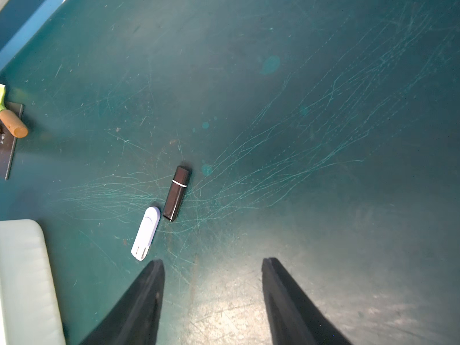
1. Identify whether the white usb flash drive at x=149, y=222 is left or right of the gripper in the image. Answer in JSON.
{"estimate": "left"}
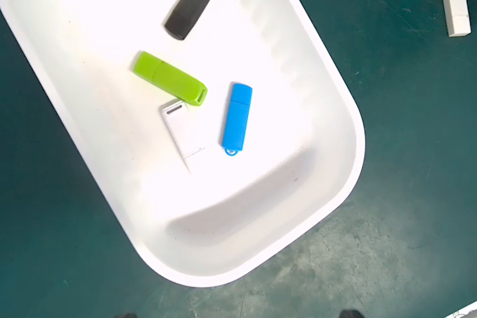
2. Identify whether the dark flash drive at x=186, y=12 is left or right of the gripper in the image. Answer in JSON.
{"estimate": "left"}
